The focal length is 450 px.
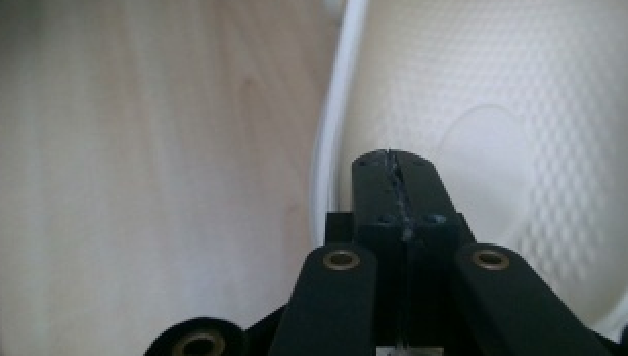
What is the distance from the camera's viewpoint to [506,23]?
16.0 cm

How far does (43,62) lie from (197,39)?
0.088 metres

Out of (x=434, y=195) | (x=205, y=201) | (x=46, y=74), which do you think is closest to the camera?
(x=434, y=195)

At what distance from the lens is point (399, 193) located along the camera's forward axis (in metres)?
0.093

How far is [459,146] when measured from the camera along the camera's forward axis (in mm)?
154

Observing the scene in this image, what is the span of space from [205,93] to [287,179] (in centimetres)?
5.7

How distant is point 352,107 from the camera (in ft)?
0.544

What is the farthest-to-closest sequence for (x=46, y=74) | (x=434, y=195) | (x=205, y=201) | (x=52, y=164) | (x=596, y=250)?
(x=46, y=74) > (x=52, y=164) > (x=205, y=201) > (x=596, y=250) > (x=434, y=195)

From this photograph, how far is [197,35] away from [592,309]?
0.184m

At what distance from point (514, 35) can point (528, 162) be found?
0.052 m

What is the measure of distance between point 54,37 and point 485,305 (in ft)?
0.822

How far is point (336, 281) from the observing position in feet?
0.222

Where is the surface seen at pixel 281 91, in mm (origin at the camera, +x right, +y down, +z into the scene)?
(-13, -35, 179)

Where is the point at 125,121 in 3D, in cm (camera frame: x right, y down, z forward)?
(-8.1, -2.5, 20.0)

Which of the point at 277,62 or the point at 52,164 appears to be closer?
the point at 277,62

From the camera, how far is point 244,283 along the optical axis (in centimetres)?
15.8

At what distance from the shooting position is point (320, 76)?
17.5 centimetres

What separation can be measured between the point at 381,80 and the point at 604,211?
0.289ft

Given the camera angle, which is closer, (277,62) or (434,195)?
(434,195)

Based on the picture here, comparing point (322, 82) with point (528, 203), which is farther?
point (322, 82)

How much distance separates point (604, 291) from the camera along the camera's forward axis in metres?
0.106

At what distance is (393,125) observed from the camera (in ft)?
0.534

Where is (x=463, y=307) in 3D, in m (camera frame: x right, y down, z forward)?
(0.023, 0.020, 0.067)
